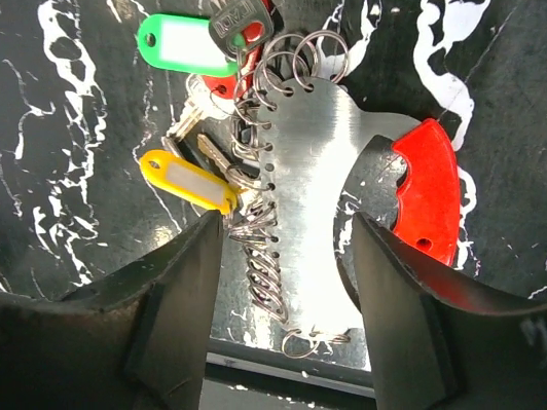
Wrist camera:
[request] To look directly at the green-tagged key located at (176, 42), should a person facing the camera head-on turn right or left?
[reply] Right.
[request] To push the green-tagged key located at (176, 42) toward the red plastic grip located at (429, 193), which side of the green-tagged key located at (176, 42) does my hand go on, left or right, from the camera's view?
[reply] Left.
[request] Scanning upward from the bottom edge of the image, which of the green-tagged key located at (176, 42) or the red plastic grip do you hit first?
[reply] The red plastic grip.
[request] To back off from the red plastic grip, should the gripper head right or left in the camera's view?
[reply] Left.
